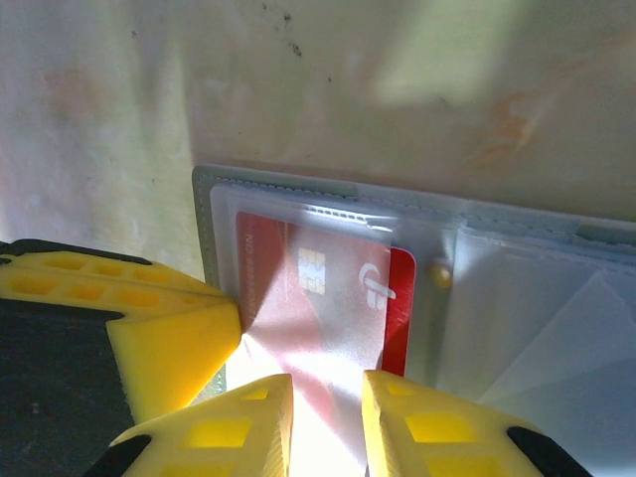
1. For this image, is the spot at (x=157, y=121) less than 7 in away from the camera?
yes
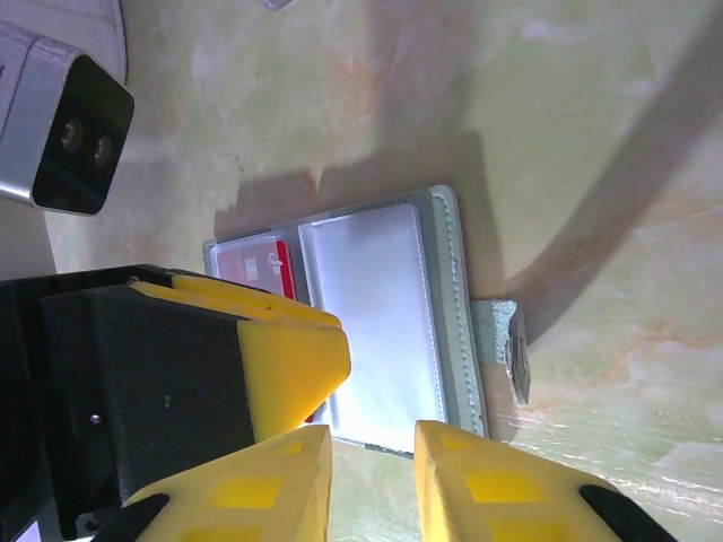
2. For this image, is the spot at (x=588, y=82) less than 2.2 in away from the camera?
no
